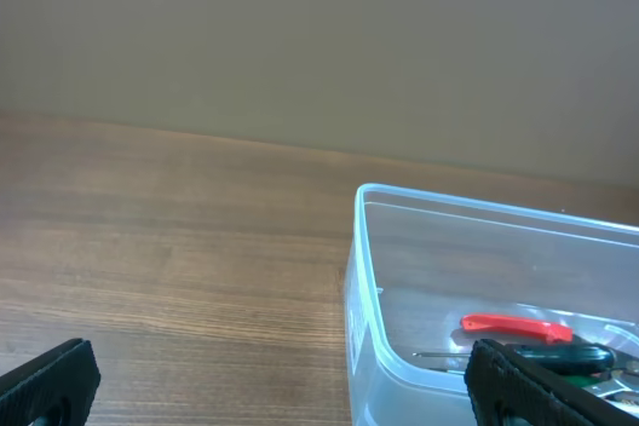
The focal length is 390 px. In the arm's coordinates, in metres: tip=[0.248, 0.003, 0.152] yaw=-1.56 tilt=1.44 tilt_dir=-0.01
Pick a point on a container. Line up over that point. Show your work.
Container: at (455, 255)
Going straight down, the gripper lands: below the picture
Gap right in the picture ≈ 0.169 m
Gap up in the picture ≈ 0.209 m
Picture right, in the arm's axes = (cos(yaw), sin(yaw)) = (cos(-1.56), sin(-1.56)) = (0.011, -1.000)
Picture up, in the arm's axes = (-sin(yaw), cos(yaw)) = (1.000, 0.011)
Move = gap right * picture right + gap up * picture up = 0.169 * (0.011, -1.000) + 0.209 * (1.000, 0.011) = (0.211, -0.167) m
New position = tip + move = (0.248, 0.003) + (0.211, -0.167) = (0.459, -0.164) m
Distance to move = sqrt(0.211^2 + (-0.167)^2) = 0.269 m
Lined up before moving (within 0.02 m)? 0.269 >= 0.02, so no
